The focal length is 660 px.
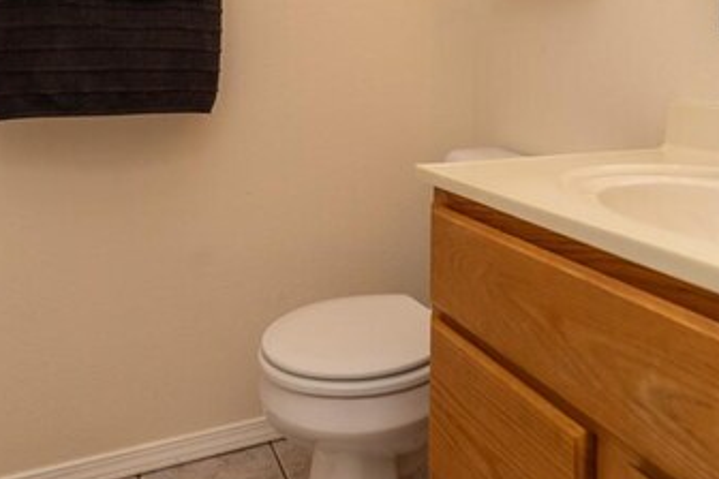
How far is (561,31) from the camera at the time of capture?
137 cm

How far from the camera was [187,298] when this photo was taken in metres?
1.63

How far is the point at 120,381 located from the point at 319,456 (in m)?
0.55

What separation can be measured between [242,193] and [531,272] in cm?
103

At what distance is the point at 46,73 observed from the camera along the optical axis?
1.30 metres

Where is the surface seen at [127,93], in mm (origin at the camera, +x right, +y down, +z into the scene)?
(-480, -308, 1370)

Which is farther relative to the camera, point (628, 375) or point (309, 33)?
point (309, 33)

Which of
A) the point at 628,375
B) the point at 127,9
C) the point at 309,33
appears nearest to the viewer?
the point at 628,375

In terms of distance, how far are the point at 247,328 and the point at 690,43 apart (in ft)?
3.90

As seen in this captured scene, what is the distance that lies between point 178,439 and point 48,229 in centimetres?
60

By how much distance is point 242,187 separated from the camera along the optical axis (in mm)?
1624

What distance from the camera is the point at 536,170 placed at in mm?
937

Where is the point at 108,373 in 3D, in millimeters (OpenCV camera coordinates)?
(-579, 302, 1598)

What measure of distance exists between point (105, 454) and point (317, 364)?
720mm

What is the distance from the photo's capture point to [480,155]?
154 cm

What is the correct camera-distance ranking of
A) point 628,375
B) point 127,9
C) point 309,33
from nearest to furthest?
1. point 628,375
2. point 127,9
3. point 309,33

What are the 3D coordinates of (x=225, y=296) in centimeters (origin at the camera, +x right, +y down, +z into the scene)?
(-33, 13, 167)

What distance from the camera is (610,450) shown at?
2.08ft

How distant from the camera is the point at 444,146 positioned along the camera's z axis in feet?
5.90

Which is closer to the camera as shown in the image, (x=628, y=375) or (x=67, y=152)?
(x=628, y=375)

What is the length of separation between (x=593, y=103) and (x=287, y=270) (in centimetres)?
85

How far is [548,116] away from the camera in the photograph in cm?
144

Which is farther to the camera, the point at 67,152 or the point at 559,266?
the point at 67,152
